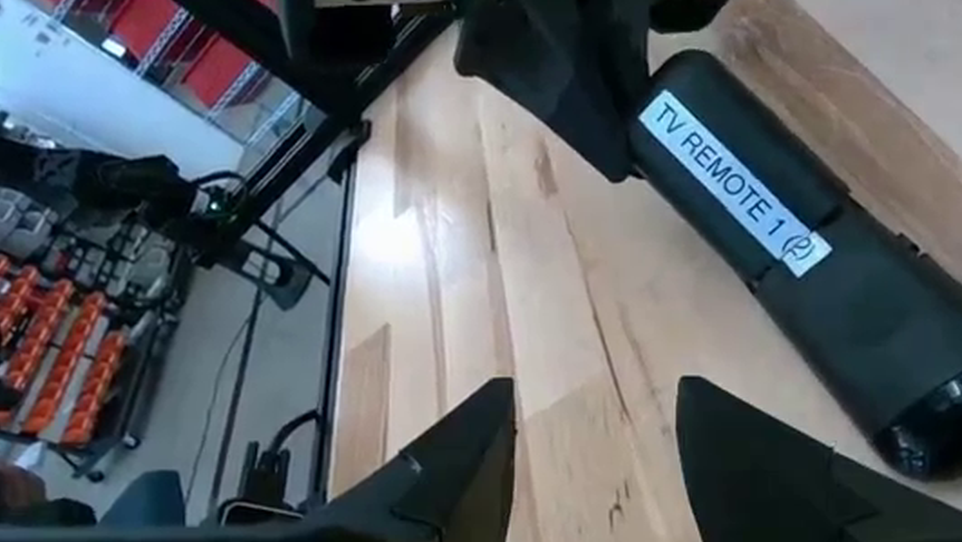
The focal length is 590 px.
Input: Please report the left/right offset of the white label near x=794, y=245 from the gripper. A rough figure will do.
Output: Around 5 centimeters right.
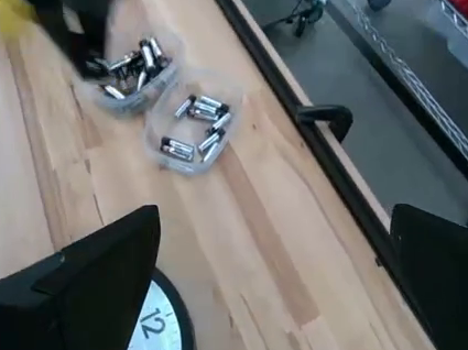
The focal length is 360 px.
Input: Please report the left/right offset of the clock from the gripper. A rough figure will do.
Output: Around 9 centimeters left.
